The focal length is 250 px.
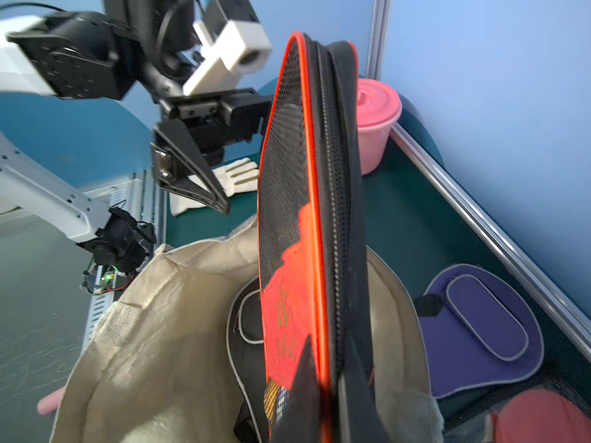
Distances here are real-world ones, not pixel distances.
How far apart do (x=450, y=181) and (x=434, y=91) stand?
0.696ft

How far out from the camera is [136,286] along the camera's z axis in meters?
0.304

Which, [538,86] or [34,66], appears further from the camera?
[538,86]

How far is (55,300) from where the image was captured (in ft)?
1.997

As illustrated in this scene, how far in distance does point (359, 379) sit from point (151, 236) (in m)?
0.701

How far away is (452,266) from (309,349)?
54.2 cm

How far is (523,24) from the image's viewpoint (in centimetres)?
36.7

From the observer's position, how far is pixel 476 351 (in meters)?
0.425

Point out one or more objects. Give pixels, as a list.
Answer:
- case [296,183]

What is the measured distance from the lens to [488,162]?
0.506 m

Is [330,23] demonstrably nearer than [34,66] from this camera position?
No

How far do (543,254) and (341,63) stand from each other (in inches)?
23.90

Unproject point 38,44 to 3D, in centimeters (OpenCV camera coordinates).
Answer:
(-22.5, -14.5, 23.3)

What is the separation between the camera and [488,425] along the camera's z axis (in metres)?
0.367

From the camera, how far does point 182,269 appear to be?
1.096ft

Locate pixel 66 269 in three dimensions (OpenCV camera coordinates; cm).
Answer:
(-54.9, 10.6, 65.5)

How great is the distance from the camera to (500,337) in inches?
16.77

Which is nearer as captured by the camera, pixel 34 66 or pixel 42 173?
pixel 34 66
